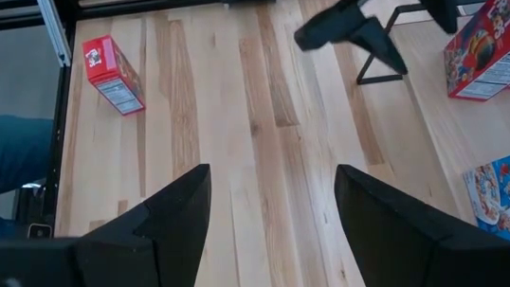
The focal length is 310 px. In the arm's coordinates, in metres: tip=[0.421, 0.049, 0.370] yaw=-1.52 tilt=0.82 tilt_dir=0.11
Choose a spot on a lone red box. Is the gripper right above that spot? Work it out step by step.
Lone red box: at (113, 74)
Spot straight below the gripper: (270, 253)
Error right in the picture ≈ -0.216 m
Error up in the picture ≈ 0.226 m
Picture right, in the arm's axes = (cos(yaw), sin(yaw)) = (cos(-1.52), sin(-1.52)) = (0.051, -0.999)
Picture up, in the arm's axes = (-sin(yaw), cos(yaw)) = (0.999, 0.051)
Move = error right × picture right + error up × picture up = -0.216 × (0.051, -0.999) + 0.226 × (0.999, 0.051) = (0.215, 0.227) m
New position = tip + move = (0.421, 0.049) + (0.215, 0.227) = (0.636, 0.276) m
Distance to move = √(0.215² + 0.227²) = 0.313 m
Lined up (within 0.02 m)? 0.313 ≥ 0.02, so no
